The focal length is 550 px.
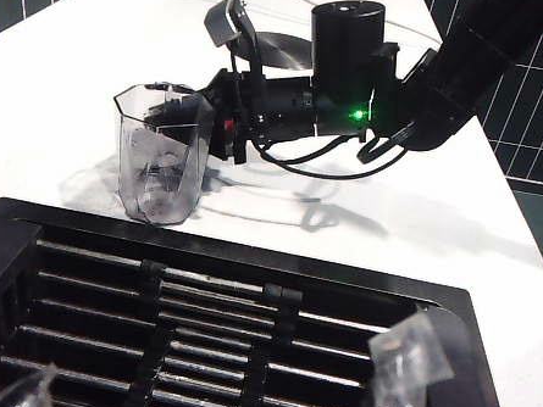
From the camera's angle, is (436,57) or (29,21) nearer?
(436,57)

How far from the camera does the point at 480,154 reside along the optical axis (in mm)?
670

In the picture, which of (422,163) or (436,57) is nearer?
(436,57)

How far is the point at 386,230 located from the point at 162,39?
51.5 cm

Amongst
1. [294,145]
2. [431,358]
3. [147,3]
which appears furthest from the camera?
[147,3]

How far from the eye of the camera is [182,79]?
0.730 meters

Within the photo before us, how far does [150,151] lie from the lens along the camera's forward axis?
0.438m

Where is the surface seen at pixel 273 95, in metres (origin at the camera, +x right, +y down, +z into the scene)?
(0.002, -0.096, 0.486)

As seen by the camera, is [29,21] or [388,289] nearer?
[388,289]

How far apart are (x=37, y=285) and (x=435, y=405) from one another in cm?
30.9

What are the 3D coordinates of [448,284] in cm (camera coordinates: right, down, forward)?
(14.7, 6.7, 47.0)

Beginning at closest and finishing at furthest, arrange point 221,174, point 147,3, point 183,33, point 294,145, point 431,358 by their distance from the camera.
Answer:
point 431,358
point 221,174
point 294,145
point 183,33
point 147,3

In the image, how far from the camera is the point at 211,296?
44.0 cm

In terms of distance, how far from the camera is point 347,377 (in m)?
0.448

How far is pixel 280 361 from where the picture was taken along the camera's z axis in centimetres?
45.3

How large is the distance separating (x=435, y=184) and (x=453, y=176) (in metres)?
0.034

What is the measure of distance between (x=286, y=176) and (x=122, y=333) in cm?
22.5

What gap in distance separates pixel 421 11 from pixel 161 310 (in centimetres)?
97.7

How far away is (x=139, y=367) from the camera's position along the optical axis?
427mm

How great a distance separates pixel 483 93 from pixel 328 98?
0.408ft

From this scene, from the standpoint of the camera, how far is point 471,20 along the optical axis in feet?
1.381

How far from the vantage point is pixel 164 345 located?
1.465ft

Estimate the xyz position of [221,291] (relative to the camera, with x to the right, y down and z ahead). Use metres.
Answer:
(-0.040, 0.070, 0.440)
